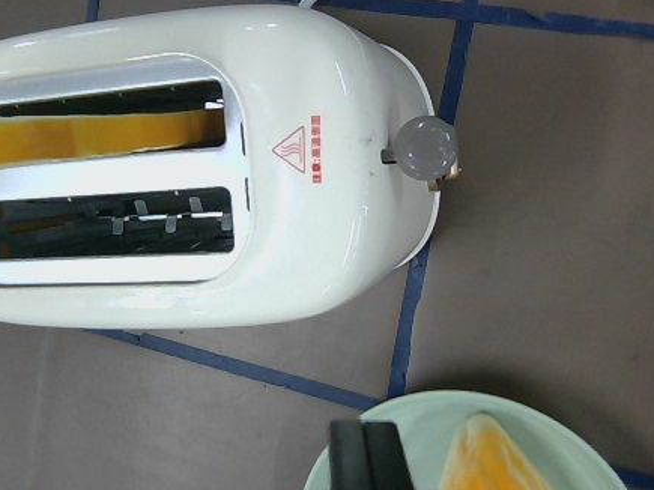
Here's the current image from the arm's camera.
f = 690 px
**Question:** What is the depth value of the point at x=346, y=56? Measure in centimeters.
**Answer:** 25.5 centimeters.

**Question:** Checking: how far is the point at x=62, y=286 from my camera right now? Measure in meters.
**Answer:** 0.299 meters from the camera.

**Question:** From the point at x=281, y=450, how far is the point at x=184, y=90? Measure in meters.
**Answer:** Roughly 0.265 meters.

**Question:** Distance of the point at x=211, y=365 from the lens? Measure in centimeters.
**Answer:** I'd estimate 46.3 centimeters.

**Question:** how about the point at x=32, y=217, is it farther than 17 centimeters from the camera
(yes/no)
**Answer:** Yes.

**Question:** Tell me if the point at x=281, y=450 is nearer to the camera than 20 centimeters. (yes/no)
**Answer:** No.

